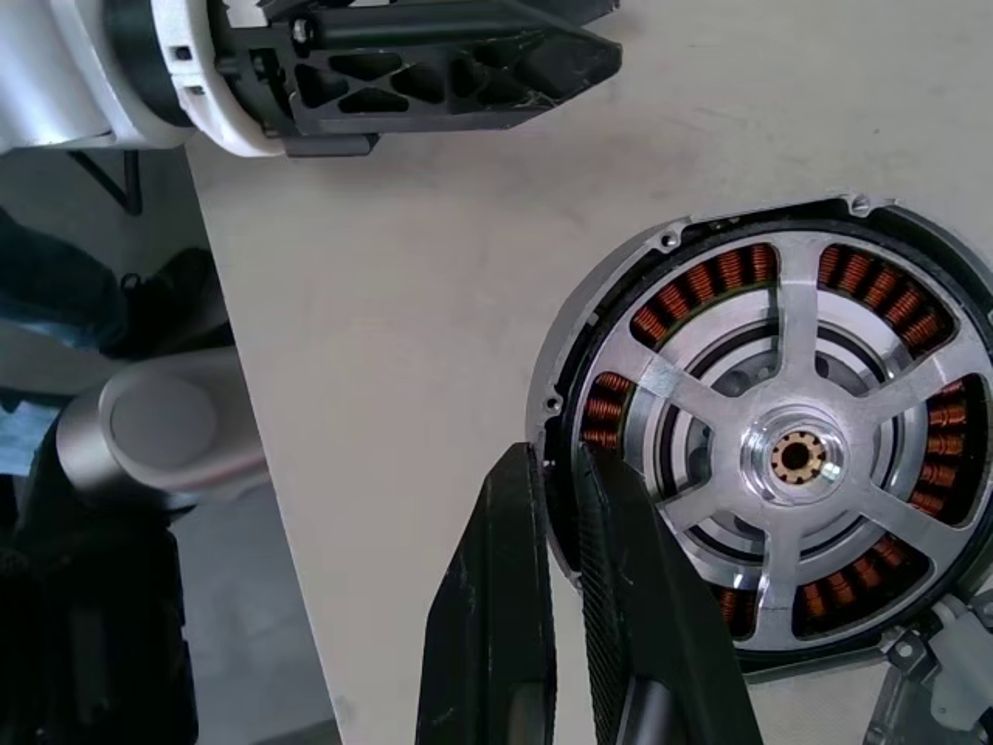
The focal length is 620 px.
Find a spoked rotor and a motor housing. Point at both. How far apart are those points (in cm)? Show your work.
Spoked rotor: pixel (792, 453), depth ≈ 9.2 cm
Motor housing: pixel (621, 332), depth ≈ 9.4 cm
Difference across the image ≈ 3.1 cm
Depth difference = 9.4 − 9.2 = 0.2 cm
Distance = √(difference across the image² + depth difference²) = √(3.1² + 0.2²) = 3.1 cm
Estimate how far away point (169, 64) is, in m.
0.142
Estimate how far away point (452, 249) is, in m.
0.210
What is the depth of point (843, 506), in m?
0.091
